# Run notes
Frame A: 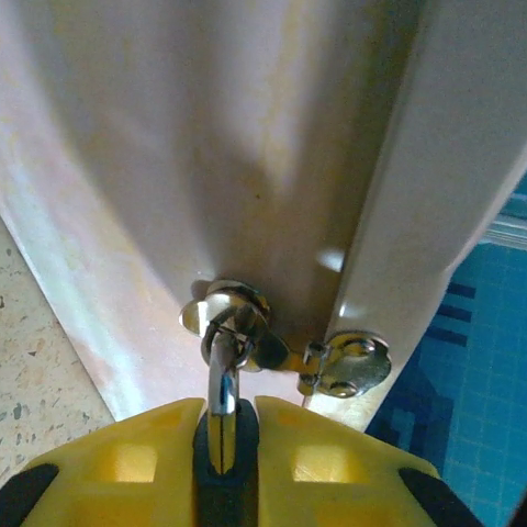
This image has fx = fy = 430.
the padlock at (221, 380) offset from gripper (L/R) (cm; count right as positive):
-0.1
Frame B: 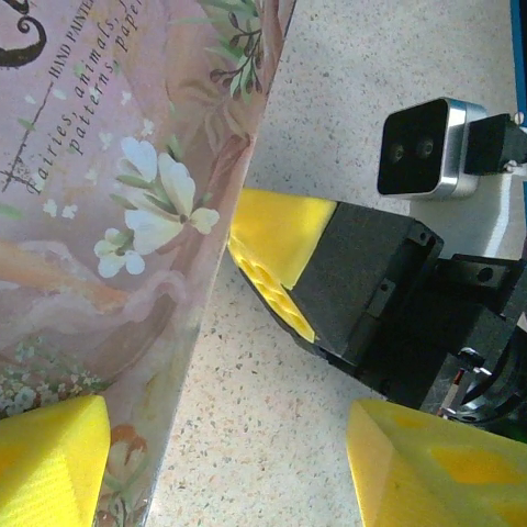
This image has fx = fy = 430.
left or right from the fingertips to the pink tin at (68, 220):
left
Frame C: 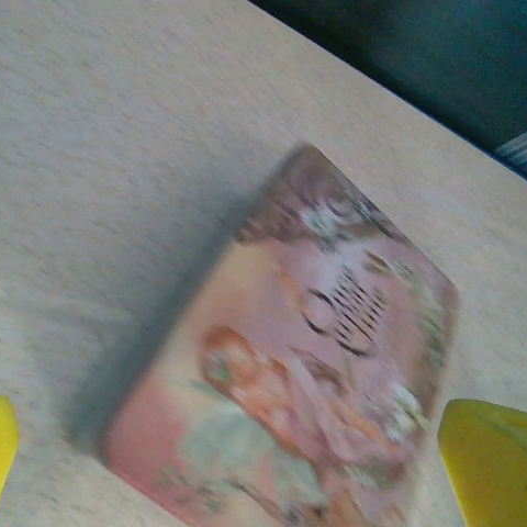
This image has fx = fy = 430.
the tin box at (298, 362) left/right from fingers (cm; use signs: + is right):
4.0
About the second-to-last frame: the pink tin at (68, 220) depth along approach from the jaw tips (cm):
1.9
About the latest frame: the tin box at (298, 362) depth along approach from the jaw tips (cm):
12.2
